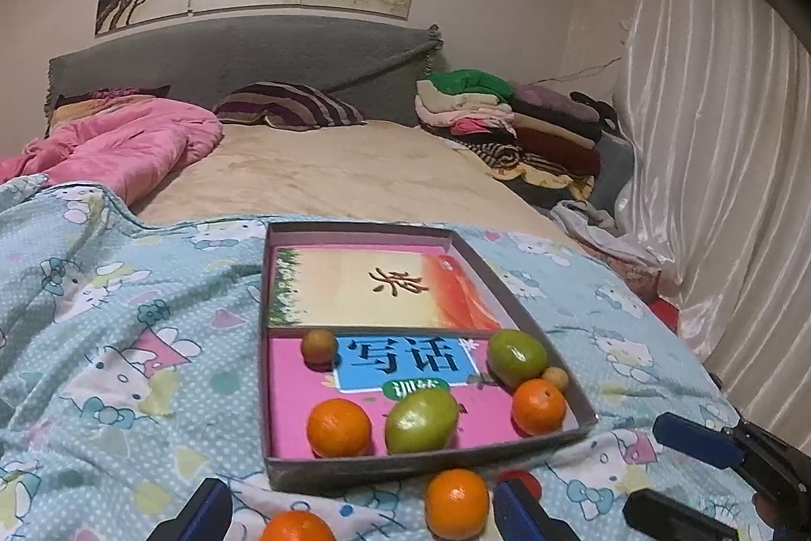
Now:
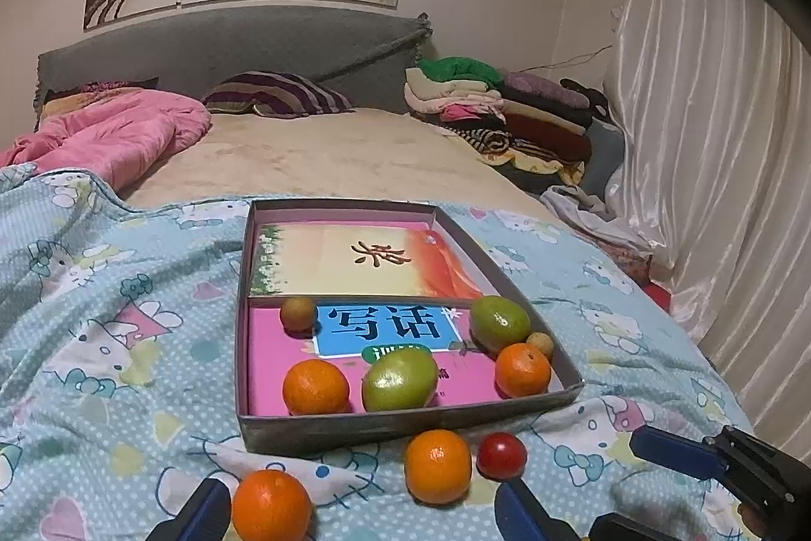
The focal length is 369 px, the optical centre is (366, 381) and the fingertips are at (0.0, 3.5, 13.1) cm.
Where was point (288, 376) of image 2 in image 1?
[311, 416]
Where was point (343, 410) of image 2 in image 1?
[366, 451]
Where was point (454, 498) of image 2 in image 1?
[471, 534]
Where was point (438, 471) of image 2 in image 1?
[457, 509]
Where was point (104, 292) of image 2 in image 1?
[121, 319]
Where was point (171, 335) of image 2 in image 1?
[190, 365]
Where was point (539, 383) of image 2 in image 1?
[555, 420]
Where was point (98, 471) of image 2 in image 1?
[122, 507]
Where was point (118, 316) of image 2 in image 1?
[135, 343]
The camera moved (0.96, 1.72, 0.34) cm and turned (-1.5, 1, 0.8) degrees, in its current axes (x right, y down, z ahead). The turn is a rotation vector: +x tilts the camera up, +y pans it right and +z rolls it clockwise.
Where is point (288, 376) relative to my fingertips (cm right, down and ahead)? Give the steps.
In image 1: (311, 416)
Lens distortion: small
Corrected for the turn = (311, 416) rotated by (1.5, -1, -0.8) degrees = (305, 407)
Parallax in y = 407 - 376 = 31 px
Pixels from centre = 407 - 381 = 26 px
Depth = (focal length * move down - pixels from centre * move ahead) / parallax = (369 * 1.72 - 26 * 0.34) / 31 = (634.68 - 8.84) / 31 = 625.84 / 31 = 20.2 cm
Right of the camera = (x - centre x) * depth / focal length = (288 - 366) * 20.2 / 369 = -4.3 cm
Down from the camera = (y - centre y) * depth / focal length = (376 - 381) * 20.2 / 369 = -0.3 cm
Offset = (right, down, depth) - fingertips = (-4.3, -0.3, 20.2) - (0.0, 3.5, 13.1) = (-4.3, -3.8, 7.1) cm
Between the fingers? no
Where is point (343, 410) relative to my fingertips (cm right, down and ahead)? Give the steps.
In image 1: (366, 451)
Lens distortion: small
Corrected for the turn = (366, 451) rotated by (1.5, -1, -0.8) degrees = (360, 441)
Parallax in y = 441 - 410 = 31 px
Pixels from centre = 441 - 381 = 60 px
Depth = (focal length * move down - pixels from centre * move ahead) / parallax = (369 * 1.72 - 60 * 0.34) / 31 = (634.68 - 20.4) / 31 = 614.28 / 31 = 19.8 cm
Right of the camera = (x - centre x) * depth / focal length = (343 - 366) * 19.8 / 369 = -1.2 cm
Down from the camera = (y - centre y) * depth / focal length = (410 - 381) * 19.8 / 369 = 1.6 cm
Offset = (right, down, depth) - fingertips = (-1.2, 1.6, 19.8) - (0.0, 3.5, 13.1) = (-1.2, -1.9, 6.7) cm
Between the fingers? no
